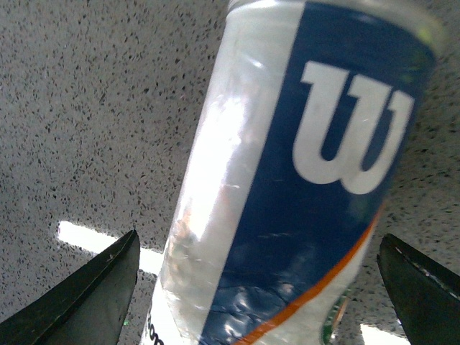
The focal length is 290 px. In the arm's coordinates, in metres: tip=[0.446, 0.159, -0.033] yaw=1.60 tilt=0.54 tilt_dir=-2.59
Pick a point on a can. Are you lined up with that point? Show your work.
Can: pixel (318, 80)
Going straight down, the gripper lands at: (252, 240)
Gap right in the picture ~ 0.020 m
Gap up in the picture ~ 0.049 m
Picture right, in the arm's axes = (cos(yaw), sin(yaw)) = (cos(1.60), sin(1.60)) = (-0.029, 1.000)
Picture up, in the arm's axes = (-sin(yaw), cos(yaw)) = (-1.000, -0.029)
Move = gap right * picture right + gap up * picture up = 0.020 * (-0.029, 1.000) + 0.049 * (-1.000, -0.029) = (-0.050, 0.019) m
Goal = tip + move = (0.446, 0.159) + (-0.050, 0.019) = (0.396, 0.178) m
Distance to move = sqrt((-0.050)**2 + 0.019**2) = 0.053 m
Lined up (within 0.02 m)? 0.053 >= 0.02, so no
